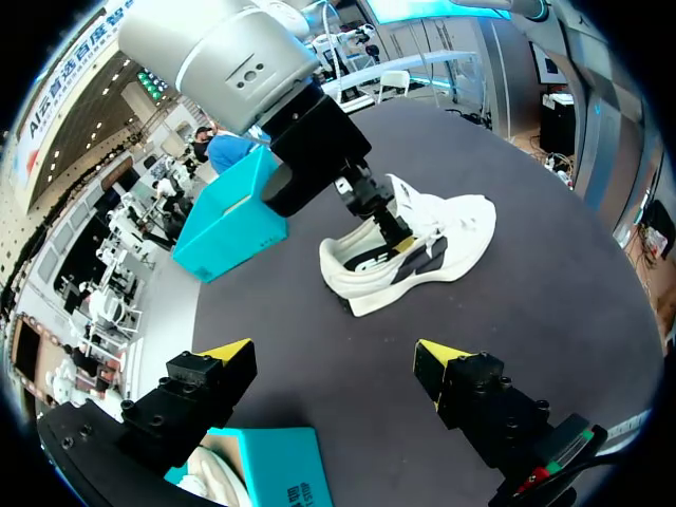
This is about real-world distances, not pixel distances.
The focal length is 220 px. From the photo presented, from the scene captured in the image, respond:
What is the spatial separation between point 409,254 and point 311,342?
0.681 ft

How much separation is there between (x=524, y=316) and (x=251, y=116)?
1.235 feet

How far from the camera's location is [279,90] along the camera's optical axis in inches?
4.49

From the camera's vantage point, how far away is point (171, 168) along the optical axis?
16.348ft

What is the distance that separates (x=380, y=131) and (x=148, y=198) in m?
5.999

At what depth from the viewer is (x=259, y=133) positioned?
4.156 ft

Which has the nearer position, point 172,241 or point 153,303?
point 172,241

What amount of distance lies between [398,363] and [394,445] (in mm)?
116

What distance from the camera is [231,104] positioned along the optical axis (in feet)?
0.377

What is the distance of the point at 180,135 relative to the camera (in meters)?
4.925

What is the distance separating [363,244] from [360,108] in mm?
3036

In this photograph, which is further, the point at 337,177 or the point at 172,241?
the point at 172,241

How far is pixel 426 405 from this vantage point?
221mm

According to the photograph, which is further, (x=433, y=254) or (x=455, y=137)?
(x=455, y=137)

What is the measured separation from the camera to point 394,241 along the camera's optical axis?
0.819ft

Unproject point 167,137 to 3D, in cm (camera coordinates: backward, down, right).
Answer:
(-471.8, -379.2, -527.0)

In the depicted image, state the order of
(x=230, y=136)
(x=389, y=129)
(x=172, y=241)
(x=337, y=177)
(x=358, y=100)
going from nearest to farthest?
(x=337, y=177) < (x=389, y=129) < (x=230, y=136) < (x=172, y=241) < (x=358, y=100)

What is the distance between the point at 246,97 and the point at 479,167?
488 mm

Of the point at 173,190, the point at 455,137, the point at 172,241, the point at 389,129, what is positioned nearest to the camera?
the point at 455,137

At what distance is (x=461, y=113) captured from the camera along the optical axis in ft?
6.311

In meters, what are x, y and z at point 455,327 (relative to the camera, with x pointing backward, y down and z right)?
(-0.262, 0.094, 0.162)

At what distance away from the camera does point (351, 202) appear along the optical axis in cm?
18.4

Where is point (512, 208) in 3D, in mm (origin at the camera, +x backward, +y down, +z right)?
(-311, -93, 328)
